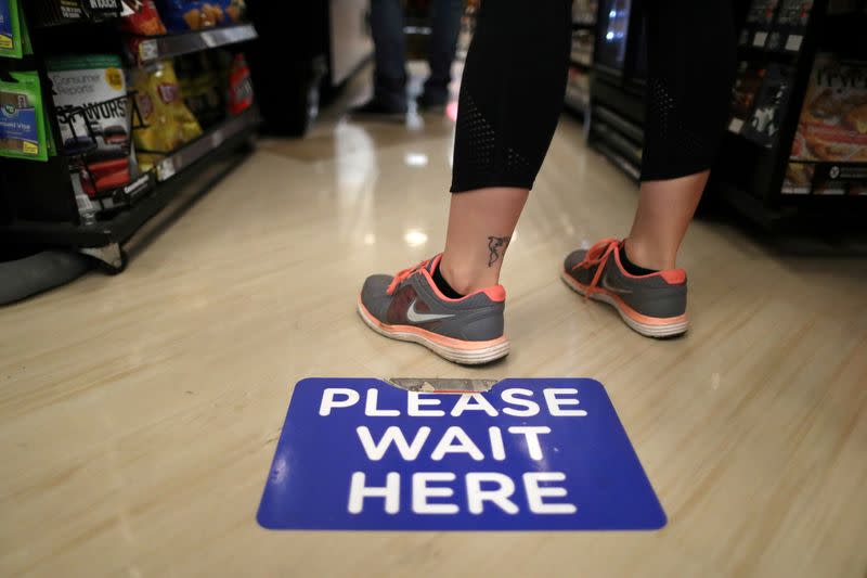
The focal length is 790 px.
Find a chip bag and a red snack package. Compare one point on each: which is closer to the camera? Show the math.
Chip bag: pixel (160, 114), depth ≈ 168.3 cm
Red snack package: pixel (240, 86), depth ≈ 212.5 cm
Depths: 168.3 < 212.5
Answer: chip bag
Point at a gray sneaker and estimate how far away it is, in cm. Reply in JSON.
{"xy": [436, 315], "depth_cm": 120.2}
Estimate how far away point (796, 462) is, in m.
1.035
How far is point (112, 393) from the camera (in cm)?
113.7
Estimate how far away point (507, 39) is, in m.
1.040
